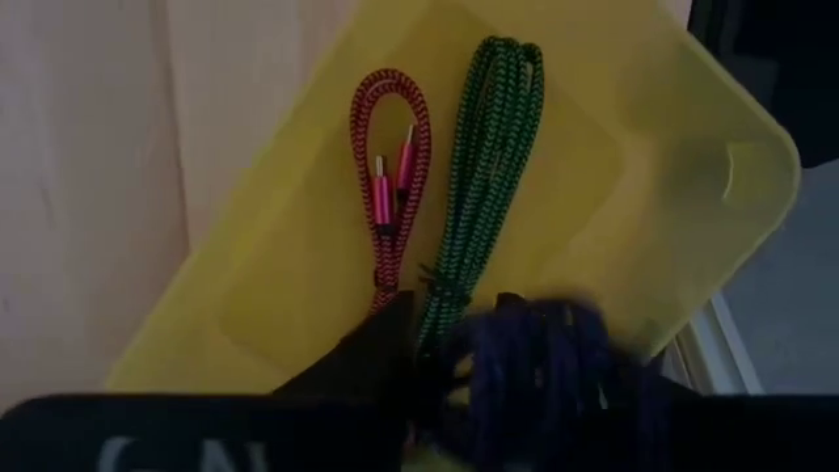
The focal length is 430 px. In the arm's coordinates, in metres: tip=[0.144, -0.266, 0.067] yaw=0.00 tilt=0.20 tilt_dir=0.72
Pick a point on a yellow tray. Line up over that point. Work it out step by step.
Yellow tray: at (629, 144)
Going straight down, the gripper lands at: (418, 243)
Error right in the image ≈ 0.096 m
Error up in the image ≈ 0.043 m
Image right, in the arm's axes = (cos(yaw), sin(yaw)) = (cos(0.00), sin(0.00)) = (1.000, 0.000)
Image up, in the arm's axes = (-sin(yaw), cos(yaw)) = (0.000, 1.000)
Move = error right · image right + error up · image up = 0.096 · (1.000, 0.000) + 0.043 · (0.000, 1.000) = (0.096, 0.043) m
Target = tip + move = (0.144, -0.266) + (0.096, 0.043) = (0.240, -0.223) m
Length of the move = √(0.096² + 0.043²) = 0.105 m
Lined up before moving (within 0.02 m)? 0.105 ≥ 0.02, so no
